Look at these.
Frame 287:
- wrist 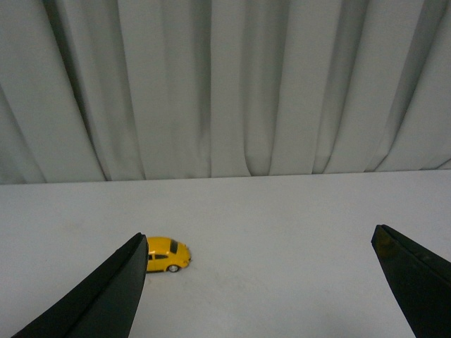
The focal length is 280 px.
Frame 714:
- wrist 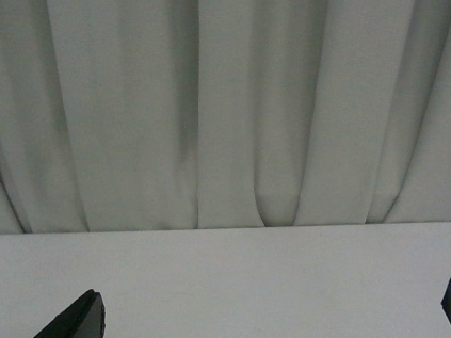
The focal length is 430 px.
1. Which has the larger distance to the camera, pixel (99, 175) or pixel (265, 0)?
pixel (99, 175)
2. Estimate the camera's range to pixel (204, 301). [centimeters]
45.6cm
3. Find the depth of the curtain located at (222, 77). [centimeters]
43.2cm
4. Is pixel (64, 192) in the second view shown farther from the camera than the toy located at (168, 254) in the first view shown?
yes
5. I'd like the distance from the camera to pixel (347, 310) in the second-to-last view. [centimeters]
35.3cm
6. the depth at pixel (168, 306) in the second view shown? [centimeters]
44.9cm
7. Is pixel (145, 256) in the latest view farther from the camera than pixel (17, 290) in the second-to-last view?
yes
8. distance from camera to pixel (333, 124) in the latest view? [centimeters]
46.5cm
